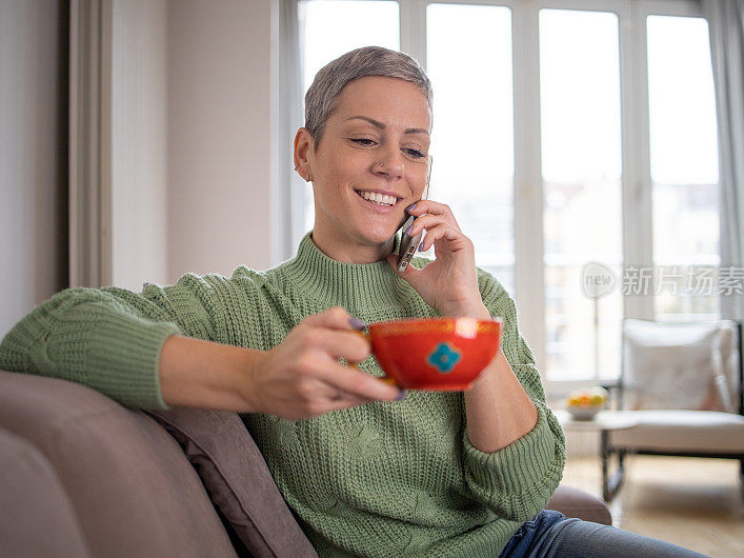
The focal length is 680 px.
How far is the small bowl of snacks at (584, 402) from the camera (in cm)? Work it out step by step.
Edge pixels: (566, 404), (606, 404)
Actual span ≈ 21.4 cm
Apparent span = 606 − 566 = 40 px
Depth = focal length × actual span ÷ apparent span = 680 × 21.4 ÷ 40 = 363.8 cm
